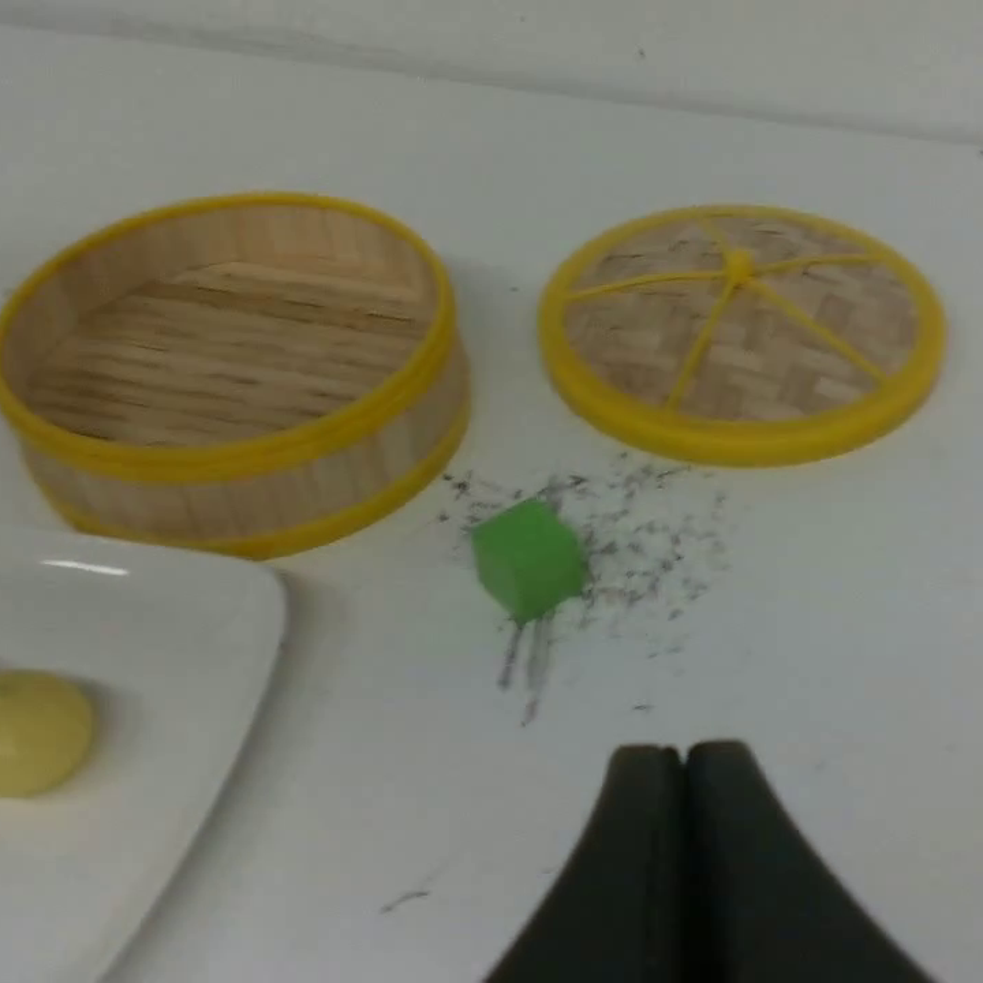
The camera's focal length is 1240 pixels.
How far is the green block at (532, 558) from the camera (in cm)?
56.2
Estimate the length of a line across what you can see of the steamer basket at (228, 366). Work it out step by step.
True span ≈ 19.9 cm
Opposite edges: (9, 423), (455, 334)
Apparent span = √((455 − 9)² + (423 − 334)²) = 455 px
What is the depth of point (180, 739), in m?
0.488
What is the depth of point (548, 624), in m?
0.541
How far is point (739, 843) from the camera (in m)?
0.093
